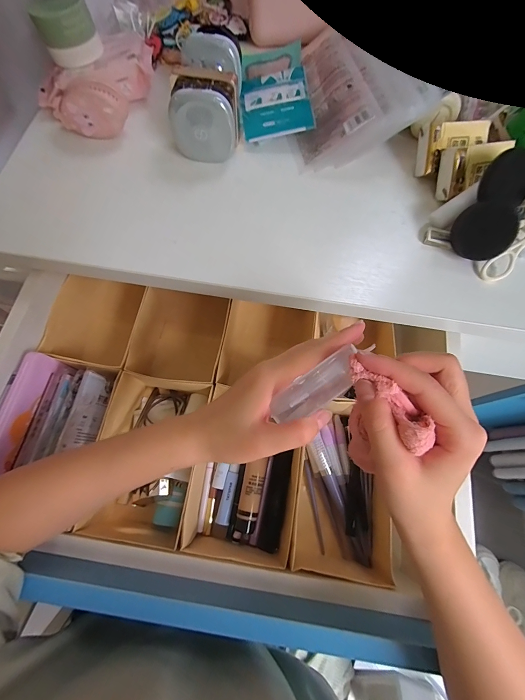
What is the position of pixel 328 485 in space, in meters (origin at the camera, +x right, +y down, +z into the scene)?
(0.088, 0.178, 0.399)

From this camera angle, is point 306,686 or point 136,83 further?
point 136,83

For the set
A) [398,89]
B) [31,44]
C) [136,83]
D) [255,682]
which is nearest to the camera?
[255,682]

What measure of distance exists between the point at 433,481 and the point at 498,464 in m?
0.886

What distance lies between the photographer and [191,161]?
0.387 m

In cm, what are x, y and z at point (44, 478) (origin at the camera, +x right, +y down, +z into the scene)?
(-17.3, 10.2, 24.0)

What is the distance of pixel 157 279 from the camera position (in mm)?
334

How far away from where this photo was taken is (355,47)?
381 millimetres

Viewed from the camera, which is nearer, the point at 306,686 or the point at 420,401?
the point at 420,401

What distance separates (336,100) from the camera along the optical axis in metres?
0.374

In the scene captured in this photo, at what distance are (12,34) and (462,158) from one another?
0.628m

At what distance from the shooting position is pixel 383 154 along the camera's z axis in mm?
391

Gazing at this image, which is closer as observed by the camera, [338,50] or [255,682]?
[255,682]

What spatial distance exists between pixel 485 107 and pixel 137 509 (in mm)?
686

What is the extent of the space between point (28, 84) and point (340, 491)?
0.763 meters

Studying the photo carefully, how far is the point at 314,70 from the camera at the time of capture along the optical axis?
402mm

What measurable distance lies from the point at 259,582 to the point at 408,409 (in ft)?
0.821

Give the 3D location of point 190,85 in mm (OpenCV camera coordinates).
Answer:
(-78, -290, 331)

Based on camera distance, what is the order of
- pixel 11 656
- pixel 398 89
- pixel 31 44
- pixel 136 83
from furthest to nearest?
pixel 31 44
pixel 136 83
pixel 398 89
pixel 11 656

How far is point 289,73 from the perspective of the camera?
1.347 ft

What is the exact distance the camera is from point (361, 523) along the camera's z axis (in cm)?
37.9

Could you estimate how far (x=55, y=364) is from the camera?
37.7 centimetres

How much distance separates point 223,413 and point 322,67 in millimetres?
464
